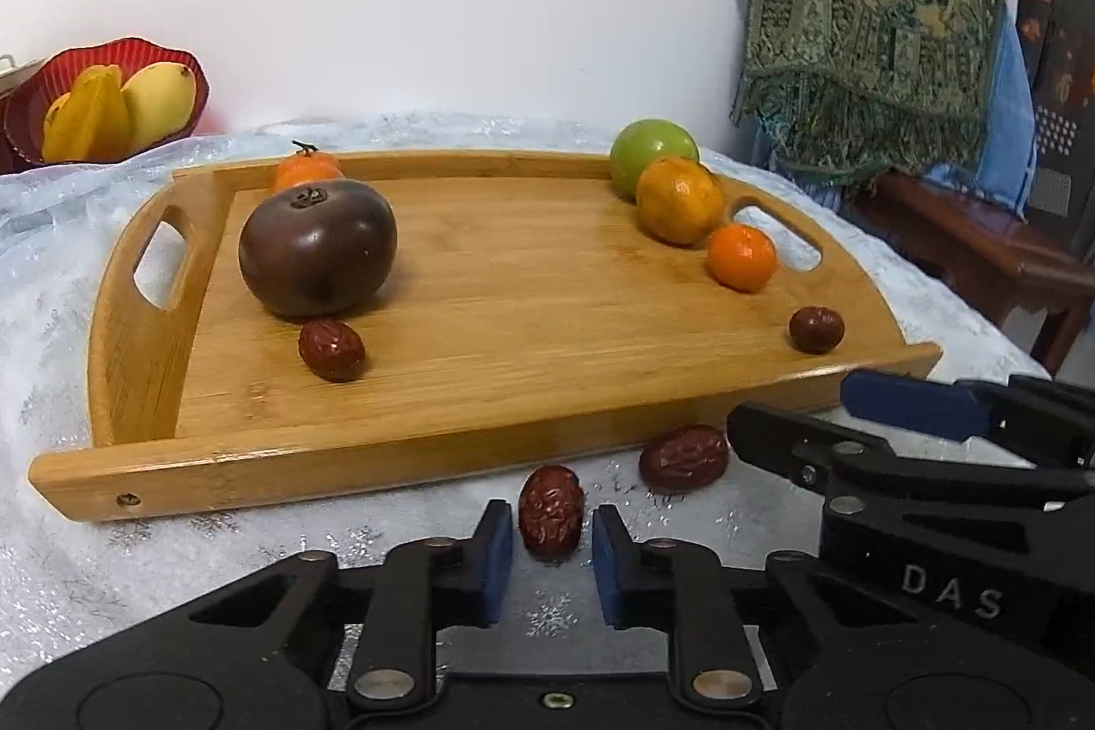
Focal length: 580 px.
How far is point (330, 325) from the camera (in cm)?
18.5
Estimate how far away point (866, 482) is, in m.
0.11
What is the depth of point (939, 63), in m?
0.69
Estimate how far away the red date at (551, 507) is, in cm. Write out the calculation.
Real size ≈ 2.9 cm
Endpoints: (551, 465), (551, 563)
Size in the image = 563 − 465 = 98 px
Depth = focal length × real size ÷ size in the image = 580 × 2.9 ÷ 98 = 17.2 cm
